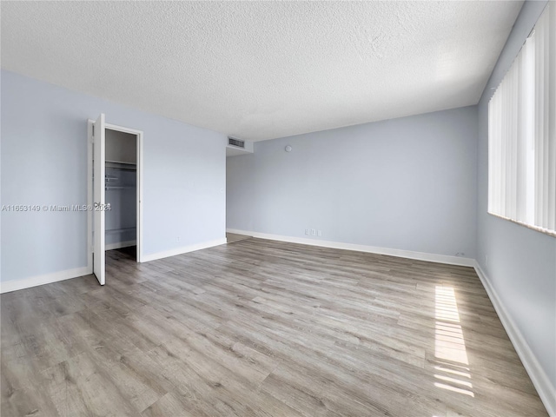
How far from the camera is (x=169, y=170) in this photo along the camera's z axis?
4.44 metres

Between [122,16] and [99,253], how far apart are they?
2.77 metres

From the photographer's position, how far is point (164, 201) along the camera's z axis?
438 cm

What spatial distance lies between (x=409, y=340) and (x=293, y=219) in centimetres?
419

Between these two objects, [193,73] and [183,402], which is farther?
[193,73]

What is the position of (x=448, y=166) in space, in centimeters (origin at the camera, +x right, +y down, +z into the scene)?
(300, -74, 397)

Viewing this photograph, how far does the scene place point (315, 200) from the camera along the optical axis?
5496 mm

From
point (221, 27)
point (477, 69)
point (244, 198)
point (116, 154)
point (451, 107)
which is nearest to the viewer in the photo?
point (221, 27)

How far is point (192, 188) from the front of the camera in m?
4.90

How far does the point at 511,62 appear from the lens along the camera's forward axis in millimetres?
2025

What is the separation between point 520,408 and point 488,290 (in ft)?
6.23

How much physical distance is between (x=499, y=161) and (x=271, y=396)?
3.12 m

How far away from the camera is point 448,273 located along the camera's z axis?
11.5 feet

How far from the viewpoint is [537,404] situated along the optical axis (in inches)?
49.6

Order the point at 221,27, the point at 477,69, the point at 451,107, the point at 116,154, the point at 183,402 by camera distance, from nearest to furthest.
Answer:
the point at 183,402, the point at 221,27, the point at 477,69, the point at 451,107, the point at 116,154

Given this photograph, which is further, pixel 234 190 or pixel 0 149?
pixel 234 190

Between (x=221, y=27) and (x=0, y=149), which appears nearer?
(x=221, y=27)

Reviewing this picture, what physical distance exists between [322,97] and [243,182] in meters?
3.94

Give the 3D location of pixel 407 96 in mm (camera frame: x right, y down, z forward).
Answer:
(1968, -1692, 3420)

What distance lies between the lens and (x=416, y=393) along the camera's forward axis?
4.39 ft

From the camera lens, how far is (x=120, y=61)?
8.25 ft

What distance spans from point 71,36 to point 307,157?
14.4 ft

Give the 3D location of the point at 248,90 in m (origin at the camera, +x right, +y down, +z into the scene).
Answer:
(-0.42, -1.69, 3.24)
